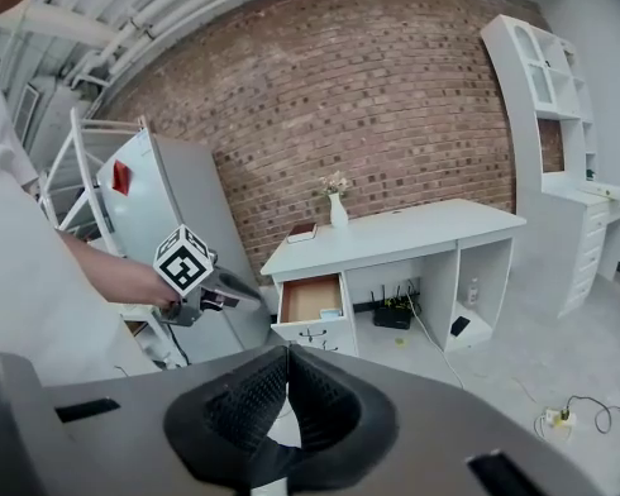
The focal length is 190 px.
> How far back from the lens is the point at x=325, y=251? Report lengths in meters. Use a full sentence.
The distance between the lens and the point at x=325, y=251 is 0.97 meters.
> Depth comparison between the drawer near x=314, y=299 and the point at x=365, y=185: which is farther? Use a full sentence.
Checking the drawer near x=314, y=299 against the point at x=365, y=185, the farther from the camera turns out to be the point at x=365, y=185.
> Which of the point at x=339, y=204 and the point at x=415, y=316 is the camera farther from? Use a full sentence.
In terms of distance to the camera, between the point at x=339, y=204 and the point at x=415, y=316 the larger belongs to the point at x=415, y=316.
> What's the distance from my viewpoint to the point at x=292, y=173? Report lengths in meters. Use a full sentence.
Measured from the camera, the point at x=292, y=173 is 1.35 meters away.
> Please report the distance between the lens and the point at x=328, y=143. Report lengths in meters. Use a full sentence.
The point at x=328, y=143 appears at a camera distance of 1.27 meters.
